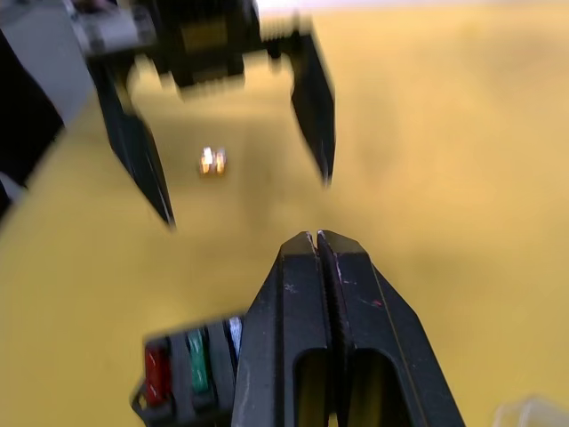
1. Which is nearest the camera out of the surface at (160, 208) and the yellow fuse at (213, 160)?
The surface at (160, 208) is closest.
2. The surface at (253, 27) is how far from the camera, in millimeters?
Close to 160mm.
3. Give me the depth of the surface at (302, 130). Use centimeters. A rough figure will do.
It's about 18cm away.
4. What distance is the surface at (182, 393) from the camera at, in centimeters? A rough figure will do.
Around 12cm.
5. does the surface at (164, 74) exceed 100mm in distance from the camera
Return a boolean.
True
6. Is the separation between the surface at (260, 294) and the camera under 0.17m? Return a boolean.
True
